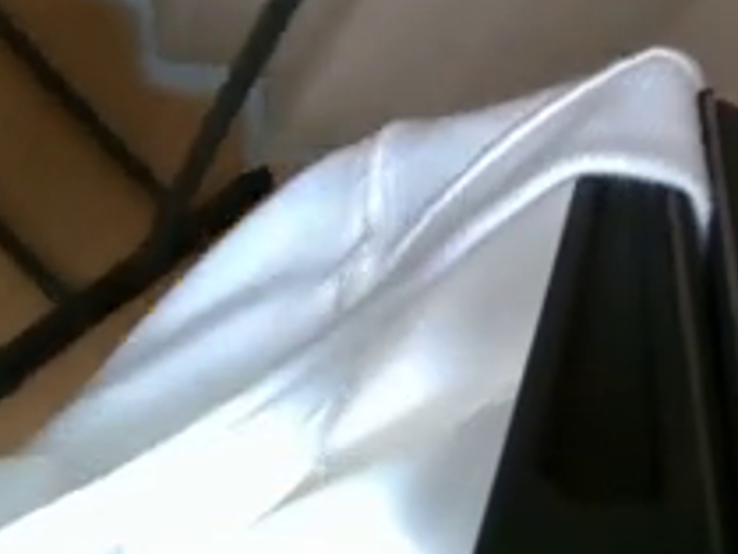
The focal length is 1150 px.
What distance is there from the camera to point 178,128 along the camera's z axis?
1496mm

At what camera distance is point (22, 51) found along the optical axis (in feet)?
4.73

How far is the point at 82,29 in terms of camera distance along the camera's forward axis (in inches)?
58.82

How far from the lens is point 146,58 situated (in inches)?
59.53

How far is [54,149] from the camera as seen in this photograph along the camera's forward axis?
142.7cm

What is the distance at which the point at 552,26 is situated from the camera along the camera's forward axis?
1037mm

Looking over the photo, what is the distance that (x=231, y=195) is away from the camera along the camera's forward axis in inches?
57.17
